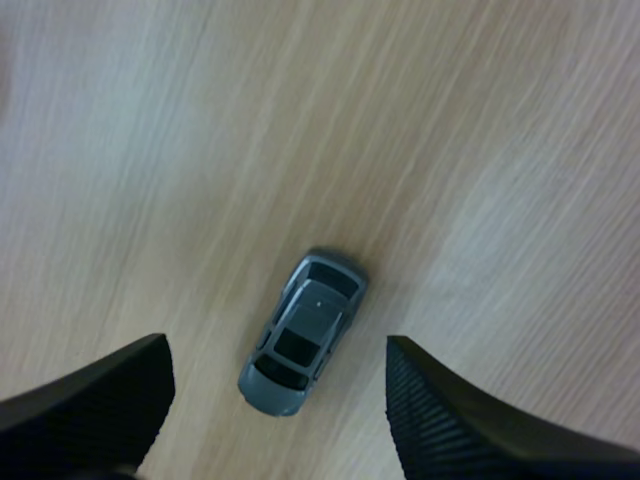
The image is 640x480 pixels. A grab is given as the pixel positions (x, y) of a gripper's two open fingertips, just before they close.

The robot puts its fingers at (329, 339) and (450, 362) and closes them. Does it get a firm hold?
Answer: No

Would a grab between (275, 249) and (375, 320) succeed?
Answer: Yes

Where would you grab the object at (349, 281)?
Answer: [[241, 303], [357, 357]]

